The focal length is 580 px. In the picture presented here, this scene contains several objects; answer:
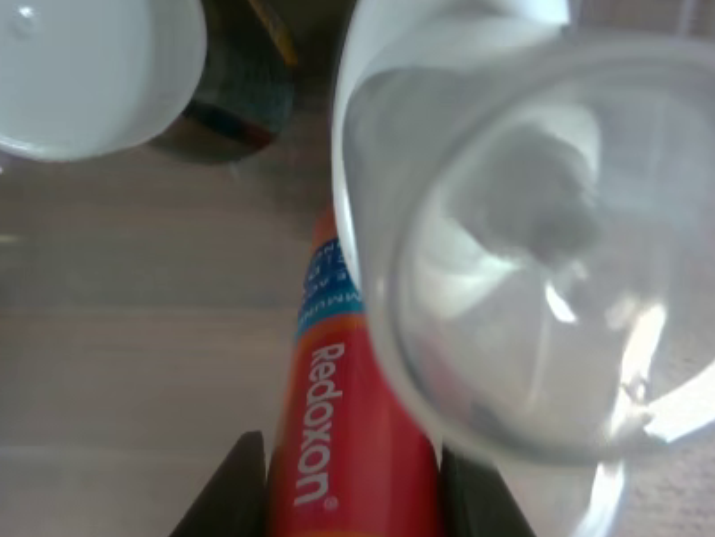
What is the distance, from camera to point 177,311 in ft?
0.663

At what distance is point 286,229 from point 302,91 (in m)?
0.045

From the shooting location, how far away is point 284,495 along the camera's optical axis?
2.83 inches

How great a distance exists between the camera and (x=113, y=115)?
62 millimetres

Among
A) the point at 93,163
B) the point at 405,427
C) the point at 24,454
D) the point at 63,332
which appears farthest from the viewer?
the point at 24,454

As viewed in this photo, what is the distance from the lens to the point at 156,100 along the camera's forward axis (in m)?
0.065

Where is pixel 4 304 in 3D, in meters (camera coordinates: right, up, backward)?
(-0.127, -0.013, -0.200)

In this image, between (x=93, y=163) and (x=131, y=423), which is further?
(x=131, y=423)

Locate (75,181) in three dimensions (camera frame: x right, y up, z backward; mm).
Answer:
(-92, 29, -183)

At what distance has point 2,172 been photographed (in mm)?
182

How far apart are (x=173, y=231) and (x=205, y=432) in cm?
8.3

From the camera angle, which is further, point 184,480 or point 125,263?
point 184,480

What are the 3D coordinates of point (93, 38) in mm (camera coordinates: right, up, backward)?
(-28, 24, -59)

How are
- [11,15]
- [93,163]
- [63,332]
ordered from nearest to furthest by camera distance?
[11,15] < [93,163] < [63,332]

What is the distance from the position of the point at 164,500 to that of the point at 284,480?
189 mm

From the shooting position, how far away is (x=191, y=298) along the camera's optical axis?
0.200 meters

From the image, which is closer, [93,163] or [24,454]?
[93,163]

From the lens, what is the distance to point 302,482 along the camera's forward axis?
73 mm

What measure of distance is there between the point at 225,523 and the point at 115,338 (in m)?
0.160

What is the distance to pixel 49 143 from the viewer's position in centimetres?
6.4

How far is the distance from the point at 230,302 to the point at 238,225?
2.9 centimetres

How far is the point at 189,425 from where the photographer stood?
8.73 inches

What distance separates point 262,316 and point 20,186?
0.092m
